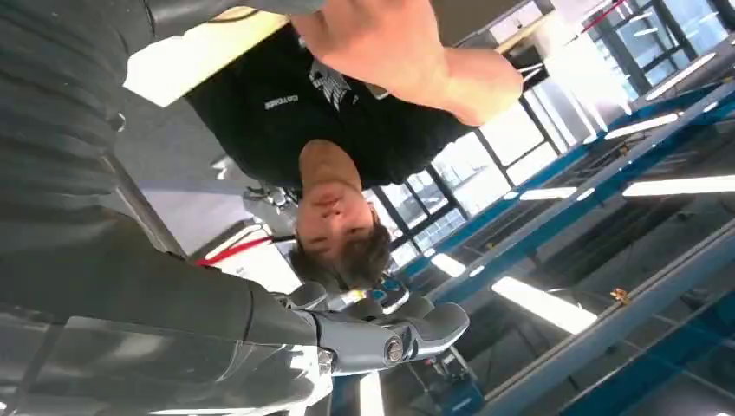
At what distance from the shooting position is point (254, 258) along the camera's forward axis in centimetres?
504.2
